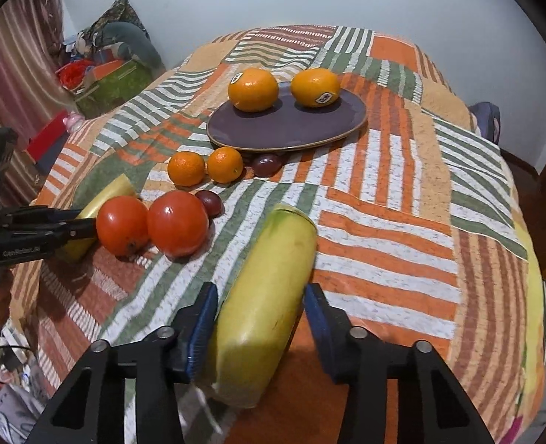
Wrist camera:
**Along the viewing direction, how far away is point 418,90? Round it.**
About 30 centimetres.

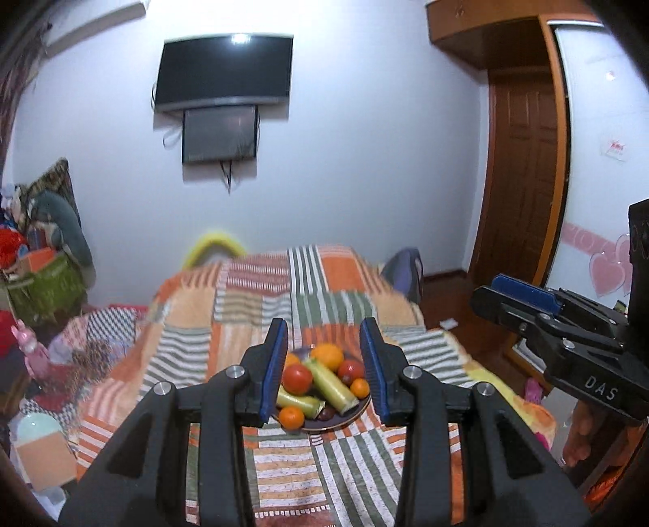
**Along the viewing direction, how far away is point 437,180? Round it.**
About 170 centimetres.

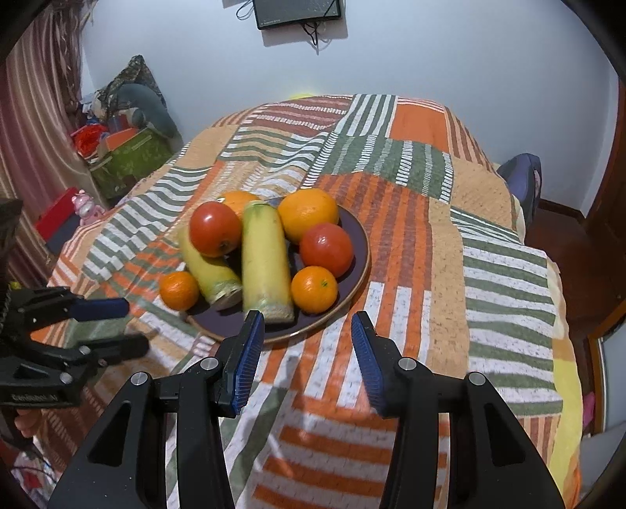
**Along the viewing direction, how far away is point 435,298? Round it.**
About 18 centimetres.

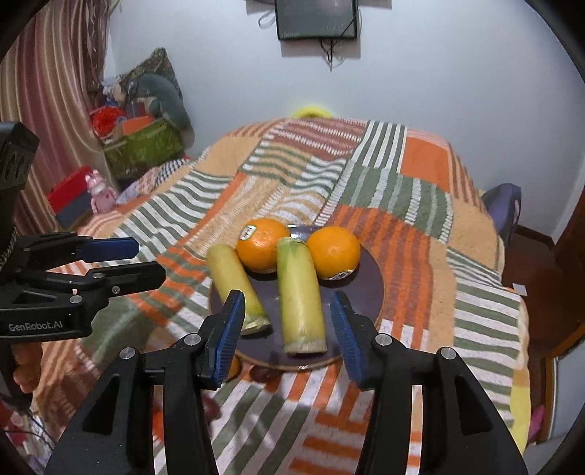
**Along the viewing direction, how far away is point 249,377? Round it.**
About 18 centimetres.

